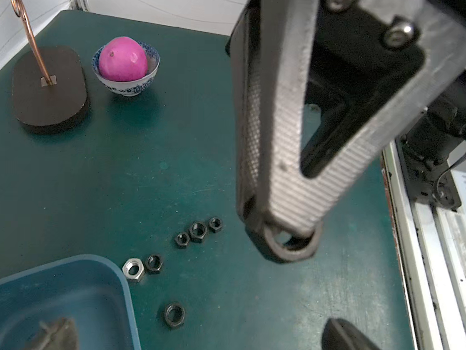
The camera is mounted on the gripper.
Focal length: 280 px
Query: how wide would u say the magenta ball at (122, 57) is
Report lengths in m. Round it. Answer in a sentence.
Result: The physical width of the magenta ball at (122, 57) comes out to 0.08 m.
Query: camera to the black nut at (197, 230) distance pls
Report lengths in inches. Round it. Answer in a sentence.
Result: The black nut at (197, 230) is at a depth of 15 in.
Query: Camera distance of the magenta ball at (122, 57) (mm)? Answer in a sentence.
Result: In camera coordinates, the magenta ball at (122, 57) has a depth of 447 mm.
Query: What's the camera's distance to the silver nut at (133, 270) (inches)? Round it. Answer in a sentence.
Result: The camera is separated from the silver nut at (133, 270) by 13 in.
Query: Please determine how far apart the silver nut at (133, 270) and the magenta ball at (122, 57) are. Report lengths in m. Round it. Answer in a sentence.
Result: The segment joining the silver nut at (133, 270) and the magenta ball at (122, 57) has a length of 0.31 m.
